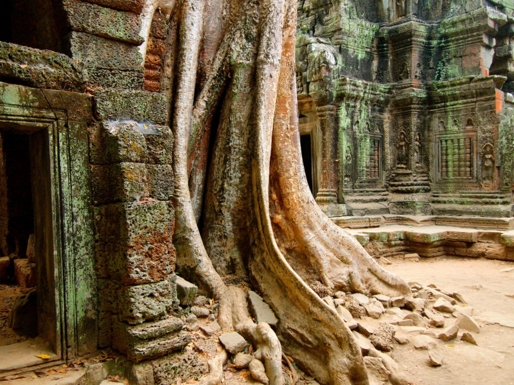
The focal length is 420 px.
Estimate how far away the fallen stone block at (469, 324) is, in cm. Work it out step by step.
Endpoints: (456, 320), (479, 327)
Actual size: about 21.1 cm
Size in the image = sqrt((479 - 456)^2 + (327 - 320)^2) = 24 px
Depth = focal length * actual size / size in the image = 420 * 21.1 / 24 = 369.2 cm
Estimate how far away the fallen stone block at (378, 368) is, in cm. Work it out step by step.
Endpoints: (363, 357), (390, 384)
Actual size: about 25.1 cm
Size in the image = sqrt((390 - 363)^2 + (384 - 357)^2) = 38 px
Depth = focal length * actual size / size in the image = 420 * 25.1 / 38 = 277.4 cm
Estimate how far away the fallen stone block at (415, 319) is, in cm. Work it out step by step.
Endpoints: (407, 314), (427, 326)
Actual size: about 19.6 cm
Size in the image = sqrt((427 - 407)^2 + (326 - 314)^2) = 23 px
Depth = focal length * actual size / size in the image = 420 * 19.6 / 23 = 357.9 cm
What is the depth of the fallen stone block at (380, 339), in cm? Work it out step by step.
Endpoints: (383, 323), (383, 351)
Actual size: about 21.4 cm
Size in the image = 351 - 323 = 28 px
Depth = focal length * actual size / size in the image = 420 * 21.4 / 28 = 321.0 cm
